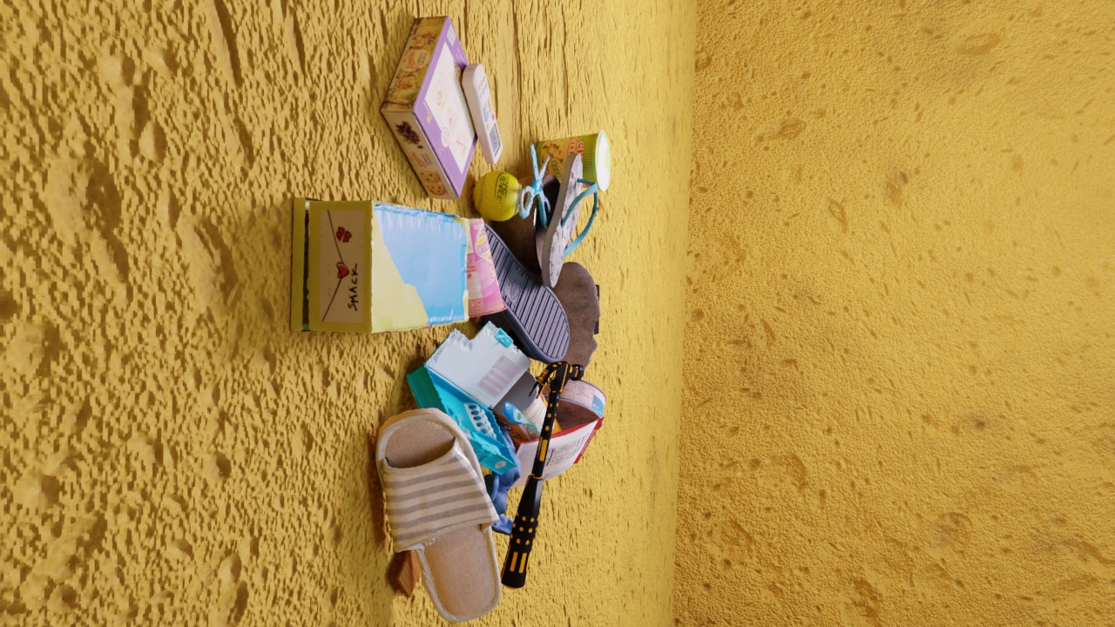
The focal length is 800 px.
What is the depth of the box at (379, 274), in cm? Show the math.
Edge pixels: (292, 265), (467, 265)
True size ≈ 17.1 cm
Size in the image = 467 − 292 = 175 px
Depth = focal length × true size / size in the image = 800 × 17.1 / 175 = 78.2 cm
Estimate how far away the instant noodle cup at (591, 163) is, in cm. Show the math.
Edge pixels: (537, 155), (610, 155)
True size ≈ 11.9 cm
Size in the image = 610 − 537 = 73 px
Depth = focal length × true size / size in the image = 800 × 11.9 / 73 = 130.4 cm
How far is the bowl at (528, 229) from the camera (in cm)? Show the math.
Edge pixels: (496, 234), (559, 181)
True size ≈ 11.9 cm
Size in the image = √((559 − 496)² + (234 − 181)²) = 82 px
Depth = focal length × true size / size in the image = 800 × 11.9 / 82 = 116.1 cm
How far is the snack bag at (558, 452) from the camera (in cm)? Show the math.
Edge pixels: (512, 486), (602, 419)
True size ≈ 16.6 cm
Size in the image = √((602 − 512)² + (486 − 419)²) = 112 px
Depth = focal length × true size / size in the image = 800 × 16.6 / 112 = 118.6 cm
